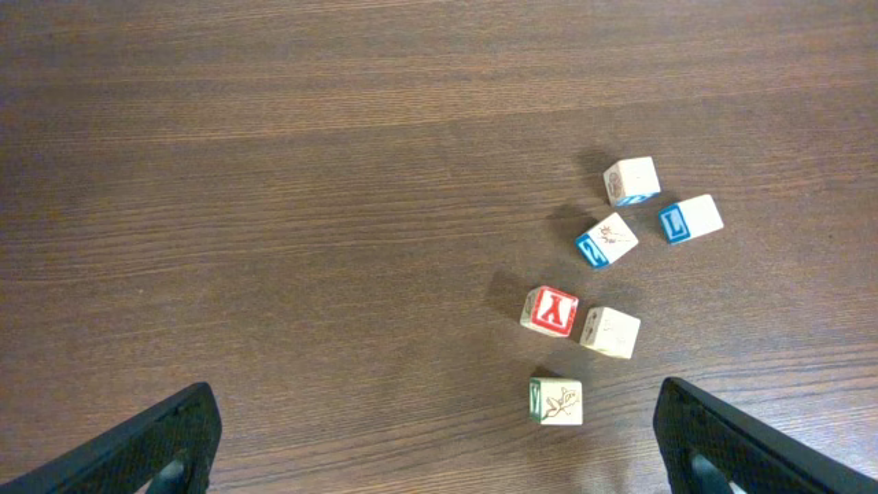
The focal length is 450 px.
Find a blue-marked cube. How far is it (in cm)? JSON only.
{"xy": [690, 218], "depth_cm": 35.6}
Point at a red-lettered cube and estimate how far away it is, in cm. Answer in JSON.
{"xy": [550, 306], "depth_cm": 33.1}
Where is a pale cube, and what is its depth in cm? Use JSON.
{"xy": [556, 393], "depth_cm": 31.9}
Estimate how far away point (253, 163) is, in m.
0.371
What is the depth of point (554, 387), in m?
0.320
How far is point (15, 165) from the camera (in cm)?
35.5
